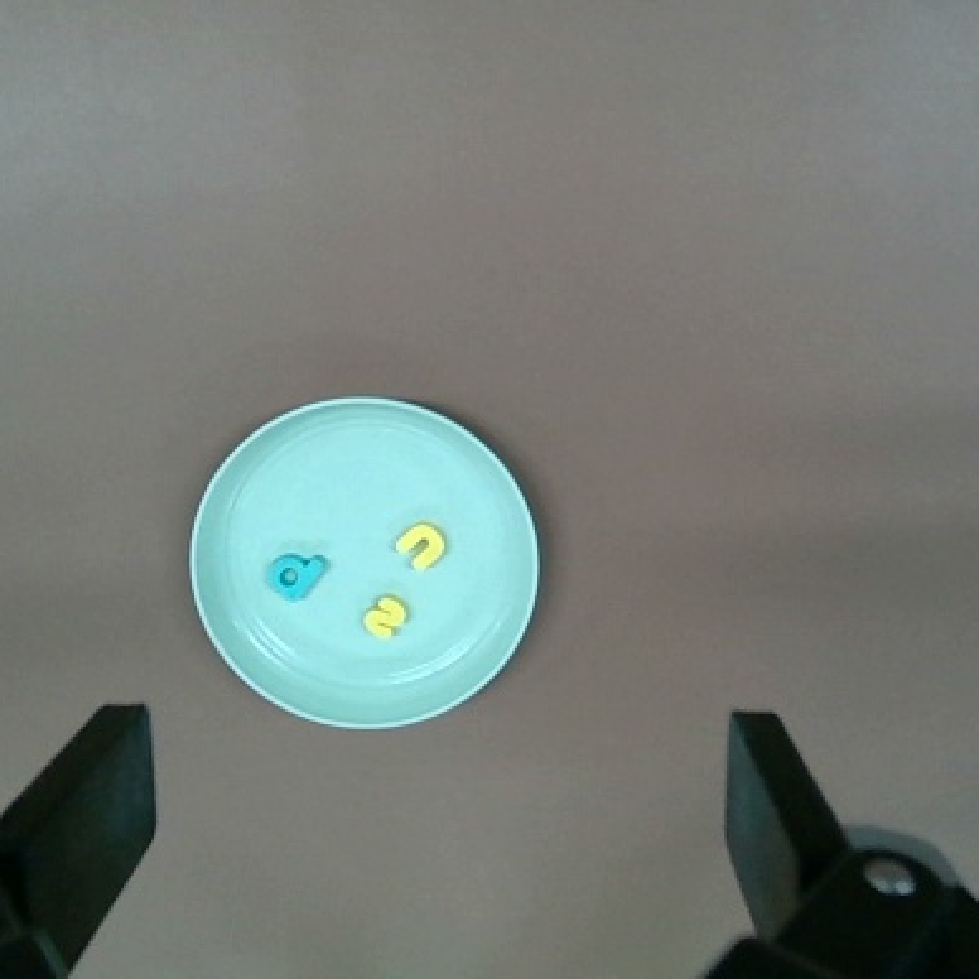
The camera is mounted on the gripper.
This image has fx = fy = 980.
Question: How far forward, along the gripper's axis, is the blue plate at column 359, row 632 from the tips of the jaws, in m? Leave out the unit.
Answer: 0.407

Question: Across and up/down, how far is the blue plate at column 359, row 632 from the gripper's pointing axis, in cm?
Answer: left: 7.7, down: 14.0

